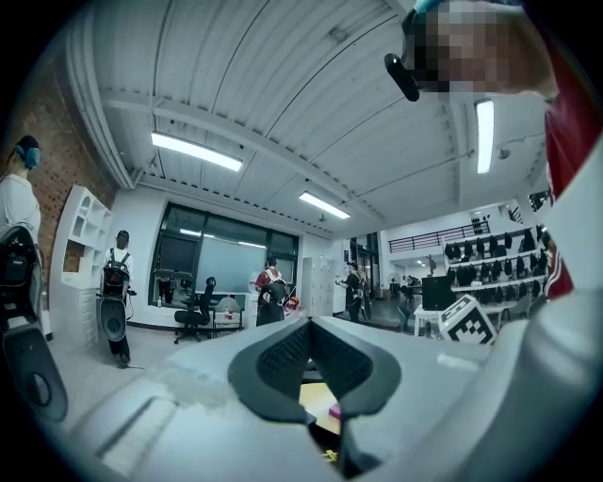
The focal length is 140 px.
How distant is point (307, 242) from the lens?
165.77 inches

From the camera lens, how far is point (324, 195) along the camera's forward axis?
273.1cm

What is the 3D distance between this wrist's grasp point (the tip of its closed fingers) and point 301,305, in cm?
387.9

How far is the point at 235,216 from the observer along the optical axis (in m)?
3.180

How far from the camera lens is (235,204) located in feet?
9.615

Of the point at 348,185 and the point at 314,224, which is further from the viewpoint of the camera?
the point at 314,224

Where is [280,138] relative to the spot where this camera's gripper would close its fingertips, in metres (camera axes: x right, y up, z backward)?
(-0.323, 1.396, -1.423)

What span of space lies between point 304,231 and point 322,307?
2.189 m

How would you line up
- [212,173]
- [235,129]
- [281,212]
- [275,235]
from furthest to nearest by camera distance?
[275,235], [281,212], [212,173], [235,129]

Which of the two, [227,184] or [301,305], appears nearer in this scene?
[227,184]

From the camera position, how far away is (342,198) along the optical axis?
2440 mm

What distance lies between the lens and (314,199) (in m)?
2.231

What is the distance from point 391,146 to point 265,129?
1605mm

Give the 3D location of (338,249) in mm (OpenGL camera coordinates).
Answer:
(1200, -143, -5019)

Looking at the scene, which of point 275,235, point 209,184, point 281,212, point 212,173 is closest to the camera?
point 212,173

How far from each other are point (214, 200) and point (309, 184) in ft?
6.670

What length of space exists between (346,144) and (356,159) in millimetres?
311

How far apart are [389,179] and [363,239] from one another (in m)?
2.950

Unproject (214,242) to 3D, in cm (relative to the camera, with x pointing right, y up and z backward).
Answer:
(-207.6, 6.1, -292.4)

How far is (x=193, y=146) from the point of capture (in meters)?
1.133

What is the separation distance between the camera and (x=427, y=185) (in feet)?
6.661

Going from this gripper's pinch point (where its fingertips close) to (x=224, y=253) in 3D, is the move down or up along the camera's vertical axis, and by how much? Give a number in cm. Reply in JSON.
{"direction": "down", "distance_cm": 14.8}

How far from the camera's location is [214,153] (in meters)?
1.296

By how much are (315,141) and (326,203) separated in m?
1.020

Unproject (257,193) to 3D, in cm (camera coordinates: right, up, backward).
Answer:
(-97.1, 105.7, -272.4)

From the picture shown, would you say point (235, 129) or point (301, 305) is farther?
point (301, 305)

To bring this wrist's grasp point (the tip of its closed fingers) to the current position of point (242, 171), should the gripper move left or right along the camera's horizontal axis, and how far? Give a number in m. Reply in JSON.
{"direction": "left", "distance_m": 1.053}
